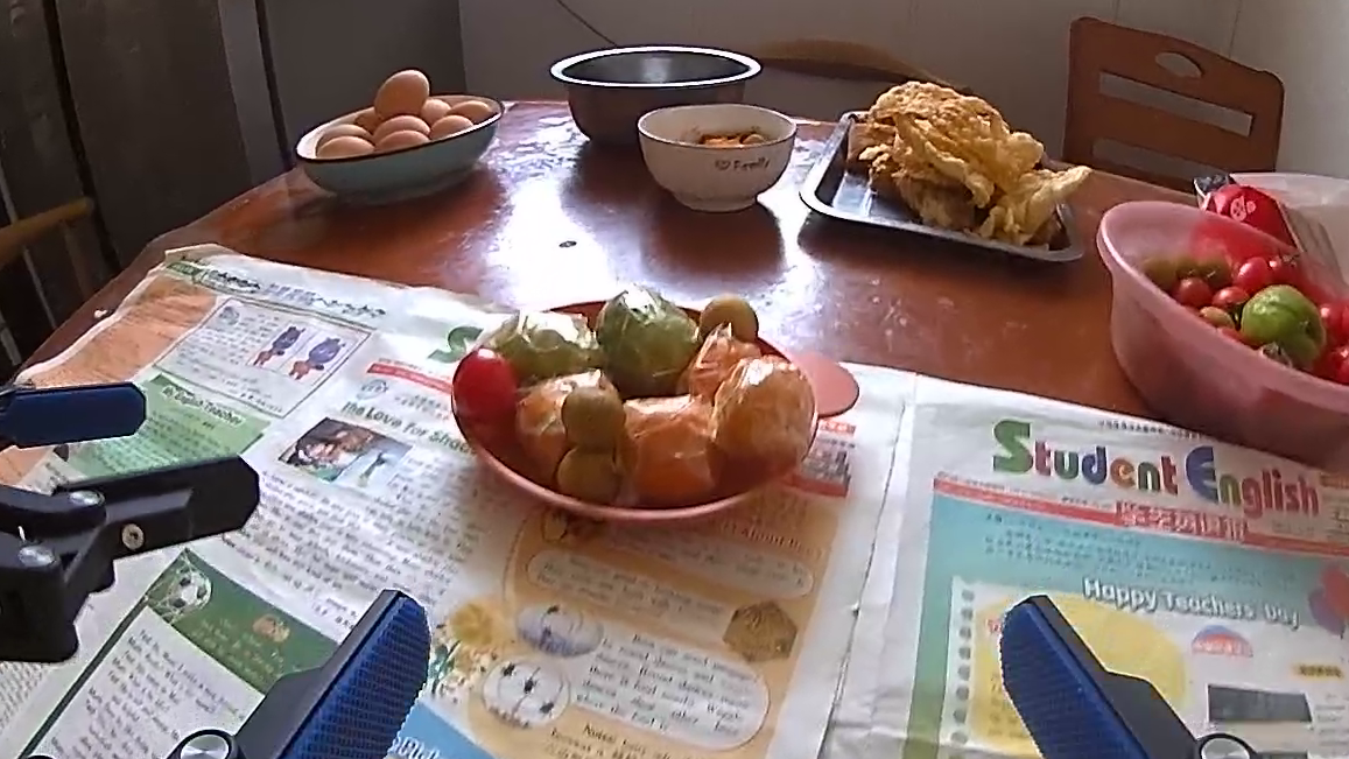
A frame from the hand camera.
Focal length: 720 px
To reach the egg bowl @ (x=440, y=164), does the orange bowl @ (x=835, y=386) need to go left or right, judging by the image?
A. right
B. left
B. left
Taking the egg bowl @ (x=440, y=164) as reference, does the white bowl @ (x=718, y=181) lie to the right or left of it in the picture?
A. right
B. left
A. right
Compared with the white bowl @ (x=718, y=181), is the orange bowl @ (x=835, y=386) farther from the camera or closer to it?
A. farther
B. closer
B. closer
